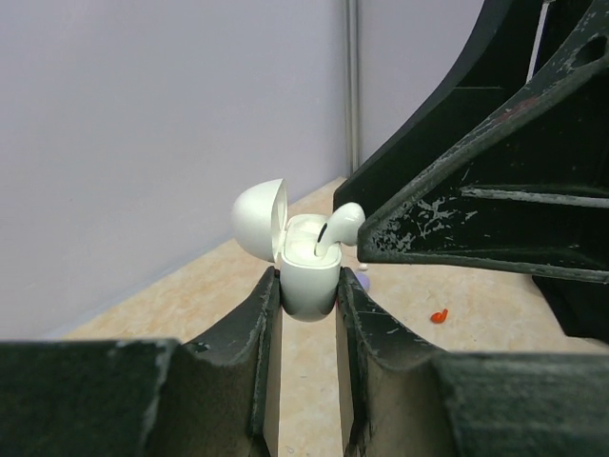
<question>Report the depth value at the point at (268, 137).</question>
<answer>77.5 cm</answer>
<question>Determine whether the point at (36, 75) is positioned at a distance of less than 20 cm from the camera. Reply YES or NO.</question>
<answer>NO</answer>
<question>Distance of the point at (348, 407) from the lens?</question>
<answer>9.8 cm</answer>
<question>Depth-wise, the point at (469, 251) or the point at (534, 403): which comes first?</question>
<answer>The point at (534, 403)</answer>
